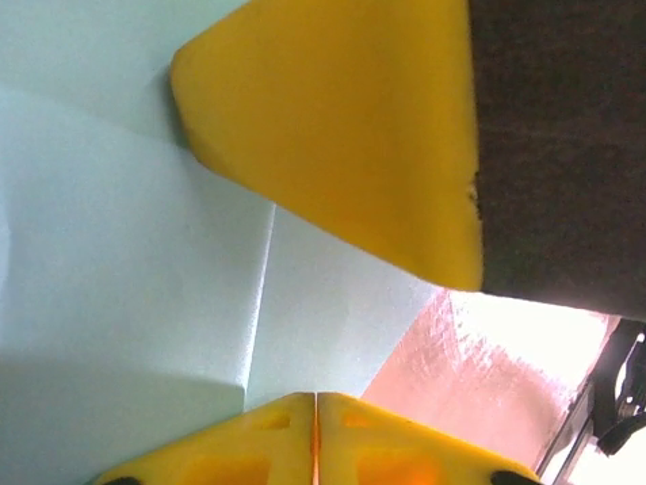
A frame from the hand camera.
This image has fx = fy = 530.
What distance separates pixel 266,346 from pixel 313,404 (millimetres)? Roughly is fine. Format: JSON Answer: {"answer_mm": 13}
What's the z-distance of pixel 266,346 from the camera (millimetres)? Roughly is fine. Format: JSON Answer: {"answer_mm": 92}
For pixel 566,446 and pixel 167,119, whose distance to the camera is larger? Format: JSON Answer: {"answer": "pixel 566,446"}
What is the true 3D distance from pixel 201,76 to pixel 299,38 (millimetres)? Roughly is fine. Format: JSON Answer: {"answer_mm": 16}
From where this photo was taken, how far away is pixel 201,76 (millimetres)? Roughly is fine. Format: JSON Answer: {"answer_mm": 59}
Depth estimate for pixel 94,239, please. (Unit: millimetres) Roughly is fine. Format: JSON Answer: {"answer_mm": 65}
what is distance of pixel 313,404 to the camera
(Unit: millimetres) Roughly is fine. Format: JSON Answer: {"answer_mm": 86}
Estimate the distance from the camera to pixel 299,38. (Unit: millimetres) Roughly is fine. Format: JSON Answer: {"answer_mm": 48}
